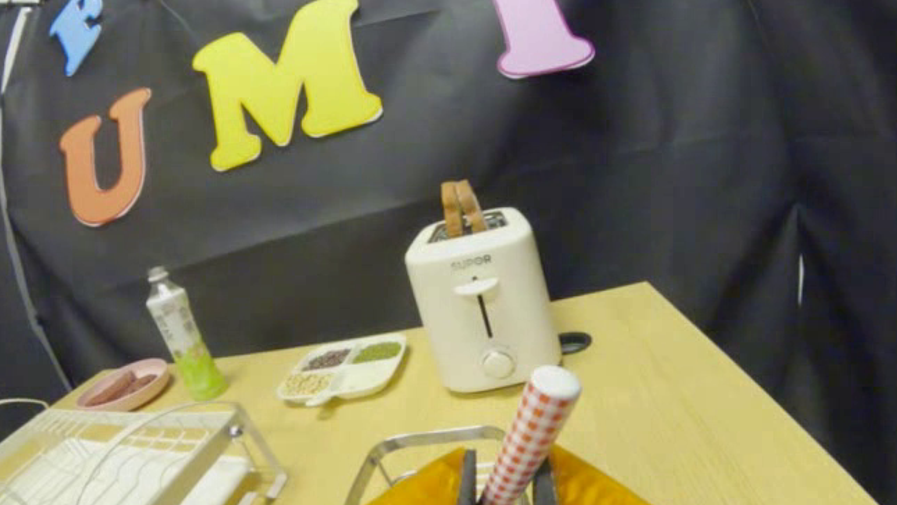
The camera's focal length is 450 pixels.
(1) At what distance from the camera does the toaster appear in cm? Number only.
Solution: 39.6
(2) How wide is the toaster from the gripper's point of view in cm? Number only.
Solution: 12.1
